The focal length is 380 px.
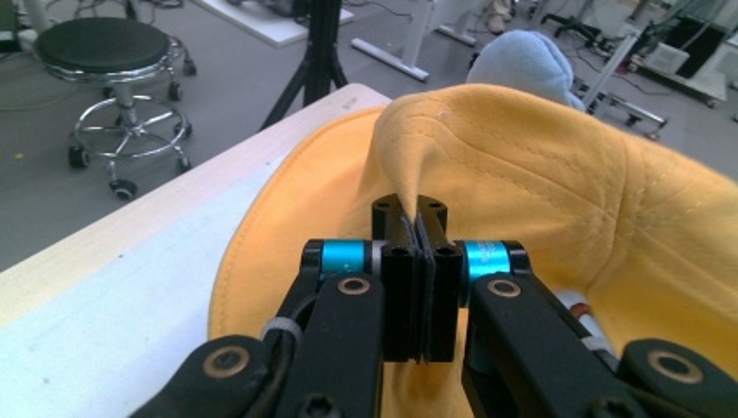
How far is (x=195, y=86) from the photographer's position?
1.651m

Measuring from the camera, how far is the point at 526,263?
84 millimetres

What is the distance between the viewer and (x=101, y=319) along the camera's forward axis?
0.328 m

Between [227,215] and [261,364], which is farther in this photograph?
[227,215]

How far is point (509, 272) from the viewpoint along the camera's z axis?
0.272ft

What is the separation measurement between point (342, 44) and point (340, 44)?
1.6 centimetres

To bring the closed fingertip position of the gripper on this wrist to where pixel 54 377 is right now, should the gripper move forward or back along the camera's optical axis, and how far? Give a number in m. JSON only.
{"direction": "forward", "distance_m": 0.180}

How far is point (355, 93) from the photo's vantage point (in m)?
0.701

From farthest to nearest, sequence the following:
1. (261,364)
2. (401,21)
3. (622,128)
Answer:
(401,21), (622,128), (261,364)

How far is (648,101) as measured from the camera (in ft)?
8.575

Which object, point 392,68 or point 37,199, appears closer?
point 37,199

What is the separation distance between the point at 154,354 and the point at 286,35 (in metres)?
2.077

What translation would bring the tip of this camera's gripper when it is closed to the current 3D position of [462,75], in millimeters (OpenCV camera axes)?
(579, -826, 2224)

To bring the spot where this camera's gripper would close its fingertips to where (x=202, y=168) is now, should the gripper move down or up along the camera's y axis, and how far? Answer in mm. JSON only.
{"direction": "up", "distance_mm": 59}

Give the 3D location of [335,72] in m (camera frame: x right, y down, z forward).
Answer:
(-0.122, -0.512, 1.423)

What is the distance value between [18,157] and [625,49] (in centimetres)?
252.1

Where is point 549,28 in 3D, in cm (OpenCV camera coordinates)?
(158.9, -156.4, 326.8)

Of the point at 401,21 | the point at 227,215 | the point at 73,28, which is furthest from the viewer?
the point at 401,21

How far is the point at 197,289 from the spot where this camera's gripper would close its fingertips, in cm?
31.5

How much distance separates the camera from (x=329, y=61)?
1389mm

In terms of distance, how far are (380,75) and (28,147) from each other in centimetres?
160.1

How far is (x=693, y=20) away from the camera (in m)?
2.751

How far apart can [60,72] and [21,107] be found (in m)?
0.656

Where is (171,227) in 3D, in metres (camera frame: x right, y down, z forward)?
(-0.211, 0.021, 0.405)

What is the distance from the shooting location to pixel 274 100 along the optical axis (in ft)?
5.571

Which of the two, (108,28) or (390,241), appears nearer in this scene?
(390,241)

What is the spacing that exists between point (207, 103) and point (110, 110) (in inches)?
14.60
